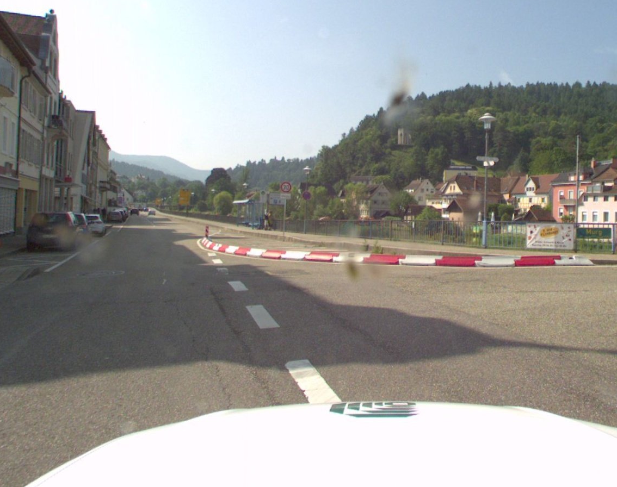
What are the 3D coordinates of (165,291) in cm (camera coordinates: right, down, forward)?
(-241, 79, 964)

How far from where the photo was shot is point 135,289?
32.9 feet

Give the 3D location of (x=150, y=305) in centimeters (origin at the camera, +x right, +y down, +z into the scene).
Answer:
(-228, 88, 828)

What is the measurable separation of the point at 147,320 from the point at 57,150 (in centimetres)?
4591

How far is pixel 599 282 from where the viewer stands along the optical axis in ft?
31.1

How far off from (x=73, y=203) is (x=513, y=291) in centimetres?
6351

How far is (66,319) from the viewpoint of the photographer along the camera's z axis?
7553mm

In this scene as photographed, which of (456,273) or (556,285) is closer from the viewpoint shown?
(556,285)

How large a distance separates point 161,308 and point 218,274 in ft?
13.6

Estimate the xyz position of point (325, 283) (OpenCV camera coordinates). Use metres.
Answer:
(0.39, 0.73, 10.19)

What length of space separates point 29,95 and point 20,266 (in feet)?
72.7

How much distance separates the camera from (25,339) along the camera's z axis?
6.47 m

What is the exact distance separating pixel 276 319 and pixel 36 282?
6496 mm

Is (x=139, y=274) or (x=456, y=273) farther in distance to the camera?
(x=139, y=274)

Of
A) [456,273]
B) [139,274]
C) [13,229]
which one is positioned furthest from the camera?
[13,229]

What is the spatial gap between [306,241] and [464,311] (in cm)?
1894

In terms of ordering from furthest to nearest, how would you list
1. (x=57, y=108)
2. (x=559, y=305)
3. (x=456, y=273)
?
(x=57, y=108) → (x=456, y=273) → (x=559, y=305)

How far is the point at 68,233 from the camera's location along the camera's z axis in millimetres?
21102

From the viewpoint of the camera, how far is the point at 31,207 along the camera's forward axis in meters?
37.3

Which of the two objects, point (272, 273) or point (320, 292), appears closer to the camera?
point (320, 292)

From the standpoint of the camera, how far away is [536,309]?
7.07 metres

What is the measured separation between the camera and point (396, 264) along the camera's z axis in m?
13.8

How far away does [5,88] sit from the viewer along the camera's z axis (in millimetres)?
22333
